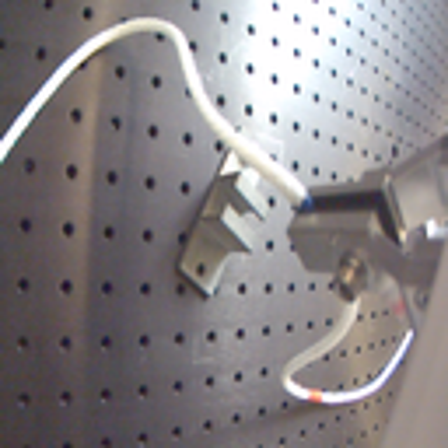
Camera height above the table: 8.3 inches
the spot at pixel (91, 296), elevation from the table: 0.0 inches
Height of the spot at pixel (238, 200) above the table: 0.8 inches
